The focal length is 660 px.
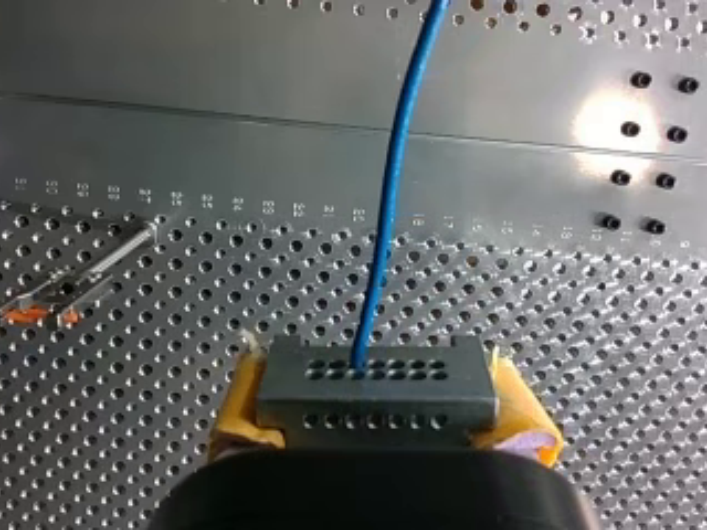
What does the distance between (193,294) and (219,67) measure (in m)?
0.151

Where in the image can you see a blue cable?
[389,221]

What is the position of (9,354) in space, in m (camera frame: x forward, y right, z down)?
(0.472, -0.241, 0.063)

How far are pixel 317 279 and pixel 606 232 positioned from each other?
197 millimetres

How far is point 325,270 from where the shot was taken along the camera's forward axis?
1.488 ft

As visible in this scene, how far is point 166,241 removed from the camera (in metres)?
0.448

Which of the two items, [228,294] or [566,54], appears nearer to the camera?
[566,54]

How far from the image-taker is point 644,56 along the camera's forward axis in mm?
412

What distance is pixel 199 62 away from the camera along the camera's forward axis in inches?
16.42

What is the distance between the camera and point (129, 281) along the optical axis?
1.498 ft

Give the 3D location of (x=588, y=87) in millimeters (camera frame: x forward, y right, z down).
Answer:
(418, 147, -111)

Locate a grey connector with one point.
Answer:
[378, 376]

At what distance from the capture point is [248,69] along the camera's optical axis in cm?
41.8

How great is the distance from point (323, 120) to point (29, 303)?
0.210 metres

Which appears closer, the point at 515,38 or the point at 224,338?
the point at 515,38

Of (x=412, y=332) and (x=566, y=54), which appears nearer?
(x=566, y=54)

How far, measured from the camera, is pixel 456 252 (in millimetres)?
449

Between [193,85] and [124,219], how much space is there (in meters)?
0.100

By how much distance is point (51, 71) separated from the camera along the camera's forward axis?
42.0 cm
